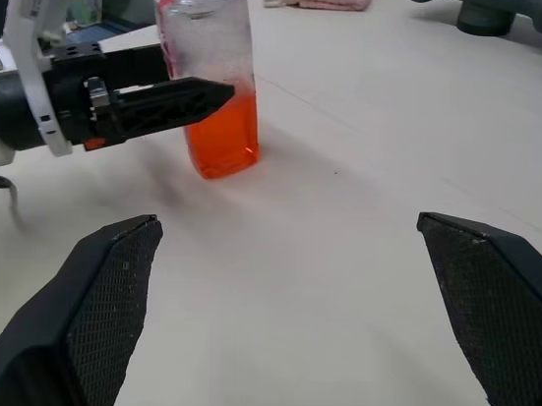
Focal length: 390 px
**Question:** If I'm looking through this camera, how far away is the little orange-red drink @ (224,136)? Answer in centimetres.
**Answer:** Around 29cm.

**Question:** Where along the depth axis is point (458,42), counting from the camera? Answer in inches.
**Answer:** Its depth is about 19in.

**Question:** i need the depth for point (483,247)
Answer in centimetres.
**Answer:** Roughly 8cm.

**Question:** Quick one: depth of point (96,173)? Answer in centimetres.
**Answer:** 31cm, roughly.

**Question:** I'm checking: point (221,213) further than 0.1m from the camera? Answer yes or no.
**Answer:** yes

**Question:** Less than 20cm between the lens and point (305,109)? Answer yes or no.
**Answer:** no

